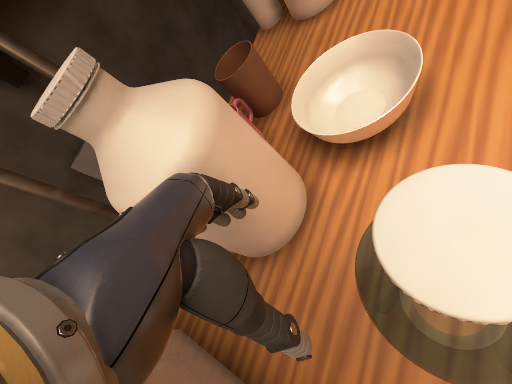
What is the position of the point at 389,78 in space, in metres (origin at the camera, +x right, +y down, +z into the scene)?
(0.217, -0.185, 0.388)

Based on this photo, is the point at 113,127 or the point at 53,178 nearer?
the point at 113,127

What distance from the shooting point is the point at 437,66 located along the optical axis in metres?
0.37

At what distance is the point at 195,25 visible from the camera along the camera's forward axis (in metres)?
1.45

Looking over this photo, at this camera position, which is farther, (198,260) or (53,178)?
(53,178)

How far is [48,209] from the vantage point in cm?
100.7

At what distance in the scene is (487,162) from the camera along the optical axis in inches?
11.24

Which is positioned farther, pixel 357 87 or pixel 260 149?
pixel 357 87

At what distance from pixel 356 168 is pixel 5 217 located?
1.25 m

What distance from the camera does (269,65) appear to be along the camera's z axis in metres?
0.64

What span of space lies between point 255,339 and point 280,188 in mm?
229

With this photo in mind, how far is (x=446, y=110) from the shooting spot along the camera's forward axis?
335 millimetres

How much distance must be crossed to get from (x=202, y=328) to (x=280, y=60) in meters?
0.64

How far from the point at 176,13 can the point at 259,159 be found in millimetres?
1503

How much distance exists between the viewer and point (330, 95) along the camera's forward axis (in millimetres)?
447

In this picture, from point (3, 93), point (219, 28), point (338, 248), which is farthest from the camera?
point (219, 28)

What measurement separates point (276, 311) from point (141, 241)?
86 millimetres

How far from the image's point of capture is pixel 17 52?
2.527 ft

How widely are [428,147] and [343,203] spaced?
136 millimetres

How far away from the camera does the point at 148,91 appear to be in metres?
0.25

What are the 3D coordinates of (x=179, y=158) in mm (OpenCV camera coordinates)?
(-72, -32, 225)

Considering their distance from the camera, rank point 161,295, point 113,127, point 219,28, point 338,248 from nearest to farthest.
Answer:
point 161,295 → point 113,127 → point 338,248 → point 219,28

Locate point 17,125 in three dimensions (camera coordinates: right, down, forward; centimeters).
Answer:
(-91.6, -25.5, 91.5)
